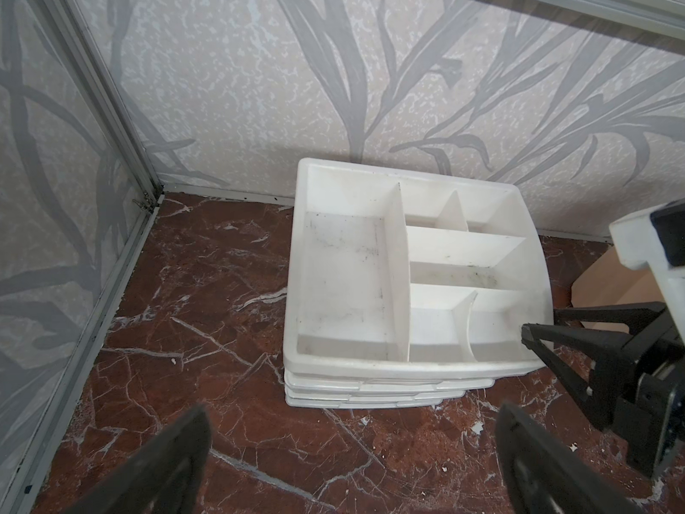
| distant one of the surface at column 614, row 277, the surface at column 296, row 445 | The surface at column 614, row 277. |
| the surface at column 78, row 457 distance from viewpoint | 34.7 centimeters. |
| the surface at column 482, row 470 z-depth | 40.2 centimeters. |
